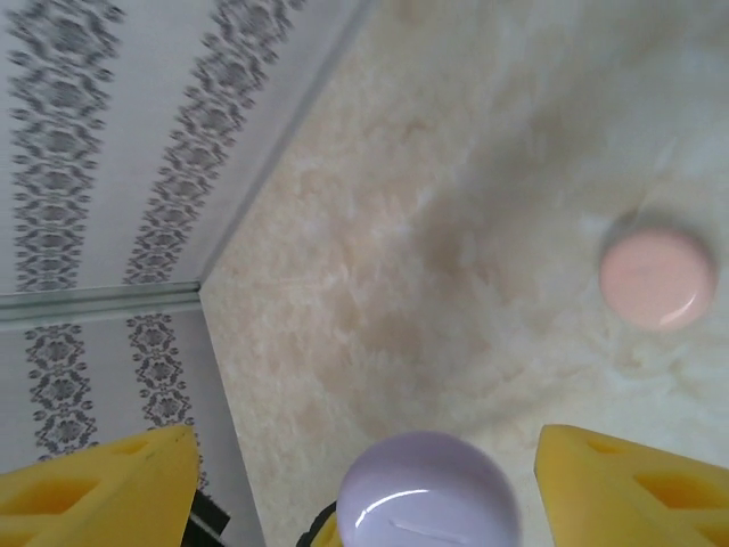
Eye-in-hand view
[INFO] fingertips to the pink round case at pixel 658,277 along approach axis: 0.119m
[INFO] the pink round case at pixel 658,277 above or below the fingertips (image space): Above
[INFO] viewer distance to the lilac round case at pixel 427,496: 0.111m
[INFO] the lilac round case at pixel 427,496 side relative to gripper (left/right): Right
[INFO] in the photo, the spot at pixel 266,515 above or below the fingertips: Below
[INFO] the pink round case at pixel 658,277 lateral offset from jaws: Right 0.139m
